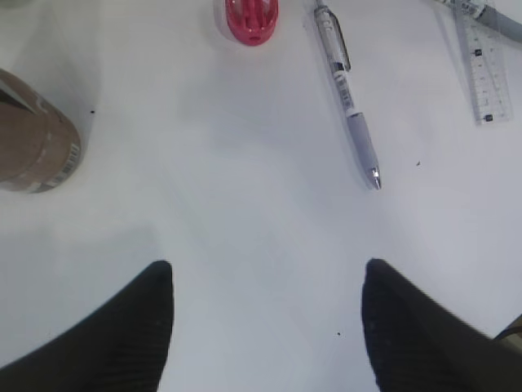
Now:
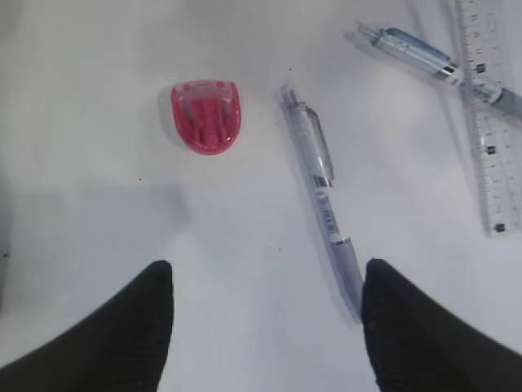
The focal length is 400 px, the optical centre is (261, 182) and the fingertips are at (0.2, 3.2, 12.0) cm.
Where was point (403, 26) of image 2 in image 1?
out of view
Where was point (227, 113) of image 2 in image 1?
[266, 11]
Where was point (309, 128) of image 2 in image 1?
[331, 25]
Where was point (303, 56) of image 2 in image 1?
out of view
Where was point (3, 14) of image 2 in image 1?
out of view
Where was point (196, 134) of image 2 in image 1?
[243, 21]
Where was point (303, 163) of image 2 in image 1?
[325, 56]
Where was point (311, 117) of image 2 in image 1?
[332, 18]
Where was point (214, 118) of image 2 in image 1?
[257, 11]
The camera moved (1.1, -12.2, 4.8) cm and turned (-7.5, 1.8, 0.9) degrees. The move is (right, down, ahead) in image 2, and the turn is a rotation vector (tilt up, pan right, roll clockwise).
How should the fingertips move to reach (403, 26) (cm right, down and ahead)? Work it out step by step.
Same point in image 1: out of view, so can't triangulate
Depth by eye ≈ 24.8 cm
Right of the camera = (x − centre x) × depth ÷ focal length = (403 − 261) × 24.8 ÷ 400 = 8.8 cm
Down from the camera = (y − centre y) × depth ÷ focal length = (26 − 182) × 24.8 ÷ 400 = -9.7 cm
Offset = (right, down, depth) − fingertips = (8.8, -9.7, 24.8) − (0.2, 3.2, 12.0) = (8.6, -12.9, 12.8) cm
Between the fingers? no
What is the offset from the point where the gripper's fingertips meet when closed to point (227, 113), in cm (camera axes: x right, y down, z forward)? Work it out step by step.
Same point in image 1: (266, 11)
Lens distortion: small
Corrected for the turn = (266, 11) rotated by (7.5, -1.8, -0.9) degrees = (250, -55)
Shift in y = -55 − 113 = -168 px
Pixels from centre = -55 − 182 = -237 px
Depth = (focal length × move down − pixels from centre × move ahead) ÷ shift = (400 × (-12.2) − (-237) × 4.8) ÷ (-168) = (-4880 − (-1137.6)) ÷ (-168) = -3742.4 ÷ (-168) = 22.3 cm
Right of the camera = (x − centre x) × depth ÷ focal length = (227 − 261) × 22.3 ÷ 400 = -1.9 cm
Down from the camera = (y − centre y) × depth ÷ focal length = (113 − 182) × 22.3 ÷ 400 = -3.8 cm
Offset = (right, down, depth) − fingertips = (-1.9, -3.8, 22.3) − (0.2, 3.2, 12.0) = (-2.1, -7.0, 10.3) cm
Between the fingers? no
